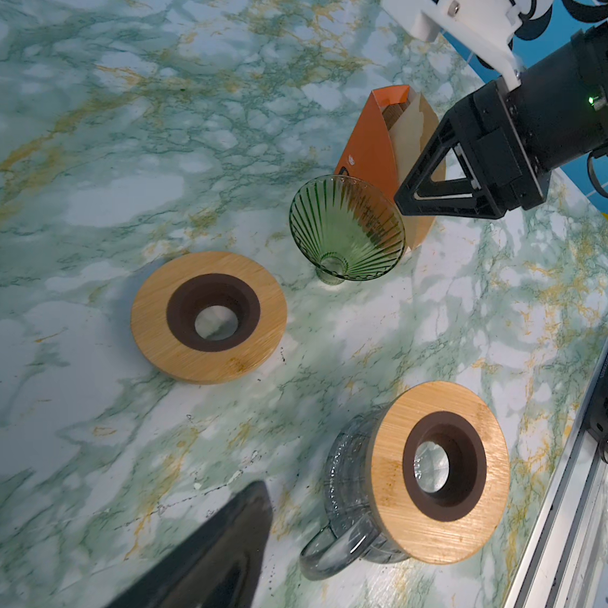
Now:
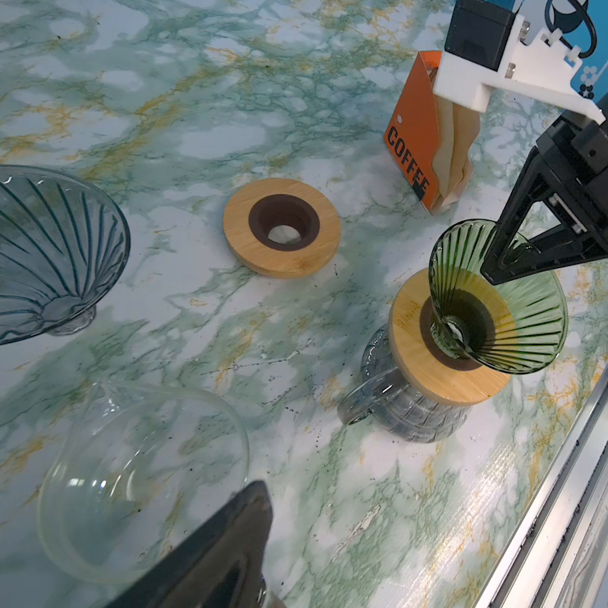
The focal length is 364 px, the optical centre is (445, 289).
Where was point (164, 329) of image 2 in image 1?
[58, 477]
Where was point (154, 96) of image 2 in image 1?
[24, 143]
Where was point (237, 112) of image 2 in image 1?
[144, 157]
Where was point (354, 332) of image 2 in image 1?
[308, 431]
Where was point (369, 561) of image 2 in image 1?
out of view
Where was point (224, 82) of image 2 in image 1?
[124, 115]
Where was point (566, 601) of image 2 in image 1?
out of view
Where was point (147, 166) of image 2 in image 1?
[18, 246]
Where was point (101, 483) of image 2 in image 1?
out of view
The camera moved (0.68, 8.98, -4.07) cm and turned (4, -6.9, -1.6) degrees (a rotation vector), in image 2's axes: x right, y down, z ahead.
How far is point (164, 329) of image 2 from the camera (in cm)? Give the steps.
Match in image 1: (58, 477)
Lens distortion: small, but non-square pixels can throw off triangulation
Depth ≈ 28.6 cm
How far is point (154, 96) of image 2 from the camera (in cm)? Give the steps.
Match in image 1: (24, 143)
Lens distortion: small, but non-square pixels can throw off triangulation
Depth ≈ 37.0 cm
